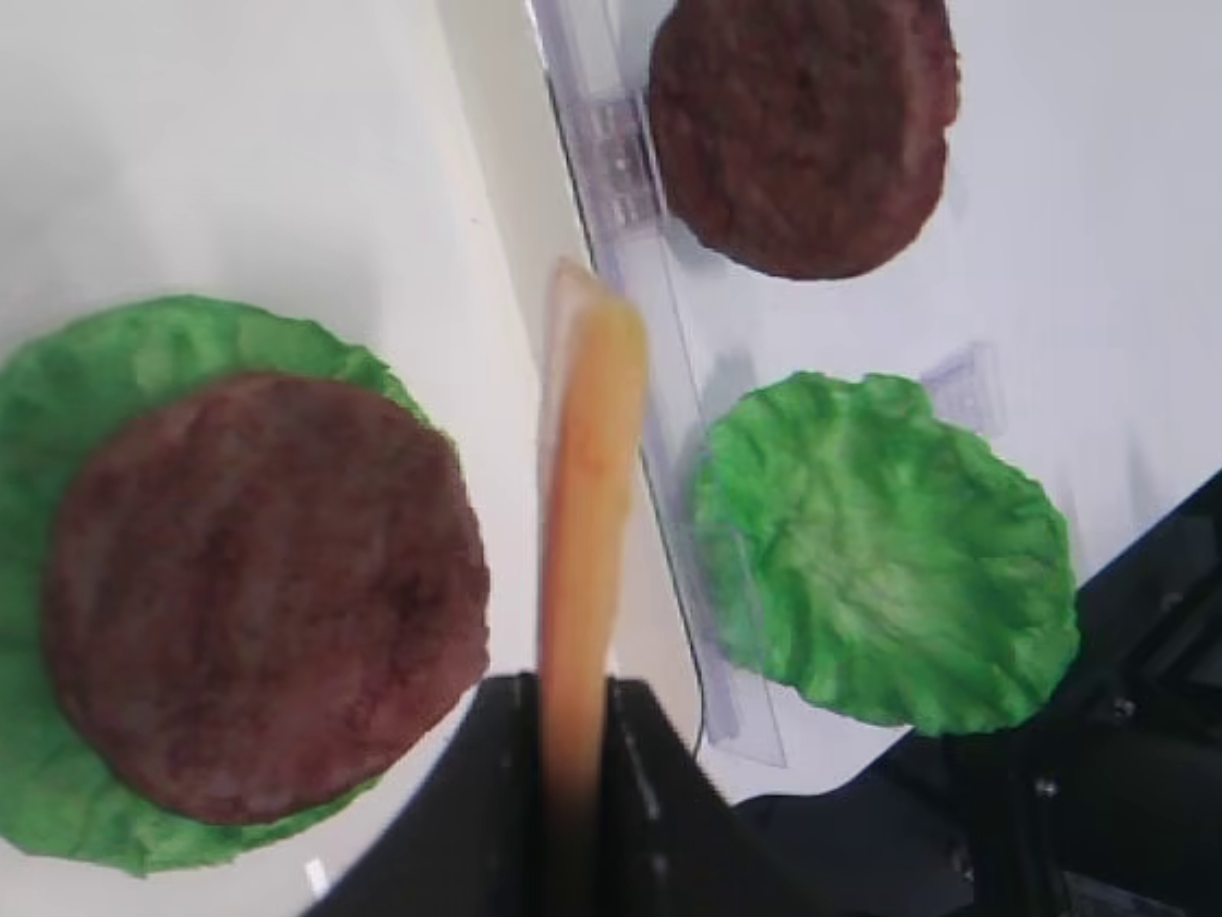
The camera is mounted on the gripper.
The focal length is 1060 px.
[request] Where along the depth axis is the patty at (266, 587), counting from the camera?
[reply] Seen from the camera, the patty at (266, 587) lies at a depth of 21.0 centimeters.
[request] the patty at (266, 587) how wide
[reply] To fit around the patty at (266, 587), the fingers should spread 8.7 centimeters.
